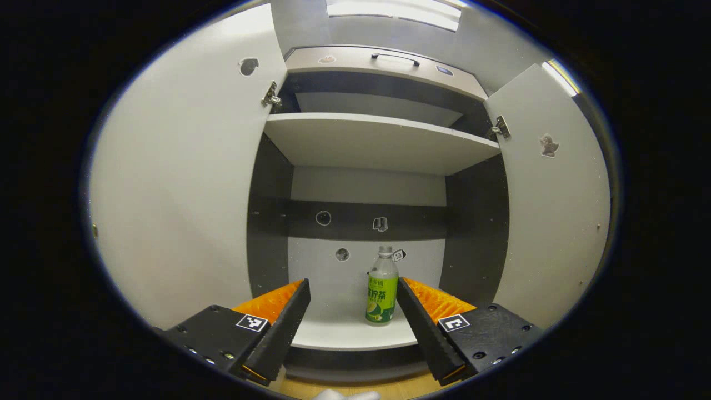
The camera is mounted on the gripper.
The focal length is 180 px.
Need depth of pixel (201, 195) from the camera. 4.7 in.
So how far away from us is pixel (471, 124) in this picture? 13.7 in.
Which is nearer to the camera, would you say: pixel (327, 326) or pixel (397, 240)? Pixel (327, 326).
